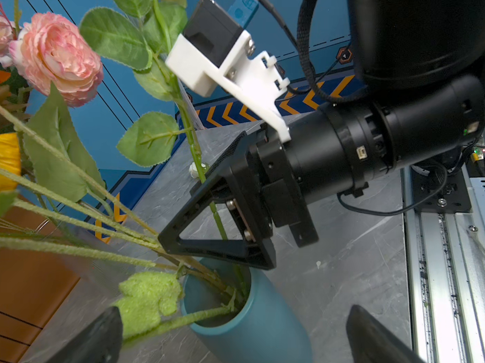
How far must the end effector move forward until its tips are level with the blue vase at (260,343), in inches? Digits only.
2.3
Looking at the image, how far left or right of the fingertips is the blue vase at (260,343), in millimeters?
right 23
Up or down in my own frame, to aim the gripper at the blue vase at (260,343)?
down
